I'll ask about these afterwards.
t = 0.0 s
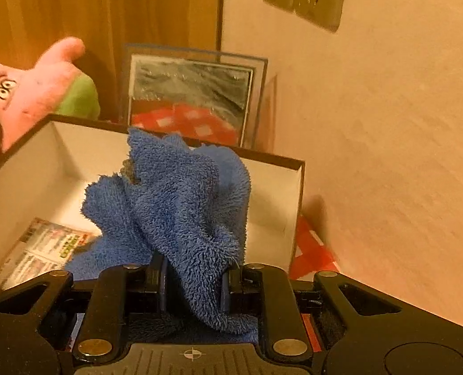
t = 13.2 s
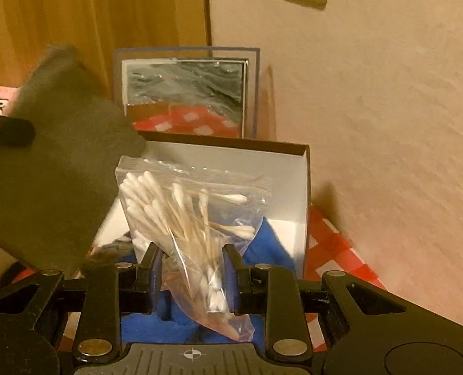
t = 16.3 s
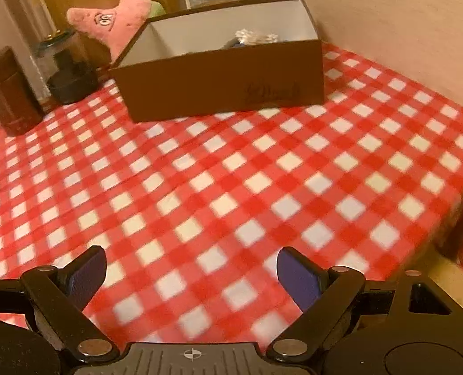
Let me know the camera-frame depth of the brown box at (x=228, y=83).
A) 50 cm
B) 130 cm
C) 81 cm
A)
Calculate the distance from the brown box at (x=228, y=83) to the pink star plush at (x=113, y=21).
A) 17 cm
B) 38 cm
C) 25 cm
B)
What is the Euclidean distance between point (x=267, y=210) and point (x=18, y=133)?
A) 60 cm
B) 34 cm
A)
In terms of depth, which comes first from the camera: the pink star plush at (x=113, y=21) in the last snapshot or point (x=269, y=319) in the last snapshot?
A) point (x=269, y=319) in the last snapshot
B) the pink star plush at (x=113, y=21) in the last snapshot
A)
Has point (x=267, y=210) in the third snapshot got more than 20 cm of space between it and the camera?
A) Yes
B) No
A)
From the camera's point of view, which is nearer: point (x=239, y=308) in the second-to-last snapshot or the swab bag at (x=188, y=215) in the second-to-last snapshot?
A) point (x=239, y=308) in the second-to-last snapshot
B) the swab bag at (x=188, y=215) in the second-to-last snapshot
A)
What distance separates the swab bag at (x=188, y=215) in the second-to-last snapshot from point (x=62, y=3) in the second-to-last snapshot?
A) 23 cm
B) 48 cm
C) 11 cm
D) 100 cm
B)
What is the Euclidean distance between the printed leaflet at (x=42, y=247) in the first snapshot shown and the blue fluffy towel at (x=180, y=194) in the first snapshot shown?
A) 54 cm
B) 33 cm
B)
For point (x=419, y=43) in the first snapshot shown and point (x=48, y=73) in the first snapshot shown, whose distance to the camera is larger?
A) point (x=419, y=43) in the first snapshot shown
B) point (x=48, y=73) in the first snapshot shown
B)
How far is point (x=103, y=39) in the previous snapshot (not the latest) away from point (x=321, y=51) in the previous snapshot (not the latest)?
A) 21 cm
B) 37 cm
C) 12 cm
B)
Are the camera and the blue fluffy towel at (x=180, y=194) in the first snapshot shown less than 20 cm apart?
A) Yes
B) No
A)
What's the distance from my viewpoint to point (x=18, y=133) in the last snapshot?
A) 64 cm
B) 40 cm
A)
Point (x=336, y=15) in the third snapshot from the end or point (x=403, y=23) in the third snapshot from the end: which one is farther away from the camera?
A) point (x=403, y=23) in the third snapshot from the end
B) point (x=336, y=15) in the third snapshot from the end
B)
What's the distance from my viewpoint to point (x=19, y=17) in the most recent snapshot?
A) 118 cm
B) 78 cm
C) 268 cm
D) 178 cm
A)
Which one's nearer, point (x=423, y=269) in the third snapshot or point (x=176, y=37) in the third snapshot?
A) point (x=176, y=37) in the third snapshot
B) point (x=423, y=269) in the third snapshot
B)
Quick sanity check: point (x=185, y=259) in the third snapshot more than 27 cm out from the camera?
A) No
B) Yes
B)
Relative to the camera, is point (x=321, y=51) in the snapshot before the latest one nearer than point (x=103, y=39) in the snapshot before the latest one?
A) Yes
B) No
A)
